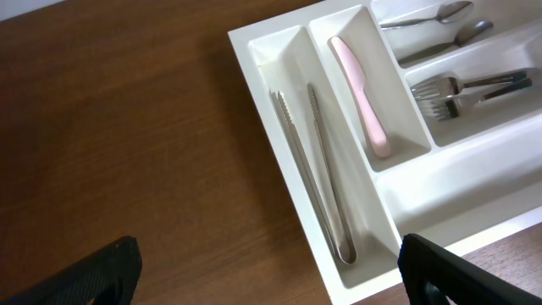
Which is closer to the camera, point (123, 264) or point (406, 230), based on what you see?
point (123, 264)

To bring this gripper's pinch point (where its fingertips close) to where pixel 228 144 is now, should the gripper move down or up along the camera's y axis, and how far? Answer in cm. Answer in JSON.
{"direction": "up", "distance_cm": 4.5}

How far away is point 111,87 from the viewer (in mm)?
364

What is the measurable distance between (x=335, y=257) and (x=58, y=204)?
0.35m

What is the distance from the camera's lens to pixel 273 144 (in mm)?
309

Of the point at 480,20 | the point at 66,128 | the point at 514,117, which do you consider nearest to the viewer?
the point at 514,117

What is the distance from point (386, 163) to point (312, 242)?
132 mm

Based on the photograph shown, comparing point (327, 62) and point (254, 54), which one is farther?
point (327, 62)

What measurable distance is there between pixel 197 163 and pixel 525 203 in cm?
40.1

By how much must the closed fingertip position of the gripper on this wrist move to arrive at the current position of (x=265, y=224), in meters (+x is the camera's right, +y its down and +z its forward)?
(-0.007, 0.055, 0.249)

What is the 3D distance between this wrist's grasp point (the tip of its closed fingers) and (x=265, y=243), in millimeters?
258

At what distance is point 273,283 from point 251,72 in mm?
255

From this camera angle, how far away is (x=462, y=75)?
1.238 ft

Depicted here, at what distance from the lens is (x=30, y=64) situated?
0.36 metres

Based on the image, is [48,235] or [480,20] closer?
[48,235]

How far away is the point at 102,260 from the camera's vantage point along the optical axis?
2.97 inches

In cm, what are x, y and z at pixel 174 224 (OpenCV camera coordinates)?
(-12.2, 8.8, 34.1)

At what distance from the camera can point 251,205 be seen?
0.35m

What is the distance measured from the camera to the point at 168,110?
36.2 cm

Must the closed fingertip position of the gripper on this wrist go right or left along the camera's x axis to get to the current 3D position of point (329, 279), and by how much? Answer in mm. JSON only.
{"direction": "right", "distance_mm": 61}

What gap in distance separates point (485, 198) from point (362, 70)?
0.23 metres

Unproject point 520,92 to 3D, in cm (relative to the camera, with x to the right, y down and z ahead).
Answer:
(34.7, -8.4, 38.0)

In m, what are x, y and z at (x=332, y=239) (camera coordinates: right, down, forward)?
(0.074, 0.106, 0.337)

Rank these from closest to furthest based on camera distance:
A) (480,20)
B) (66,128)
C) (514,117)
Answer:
(514,117) < (66,128) < (480,20)

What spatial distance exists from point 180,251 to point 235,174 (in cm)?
11.5

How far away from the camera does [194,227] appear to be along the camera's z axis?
341 mm

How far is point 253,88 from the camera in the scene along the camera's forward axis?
1.044ft
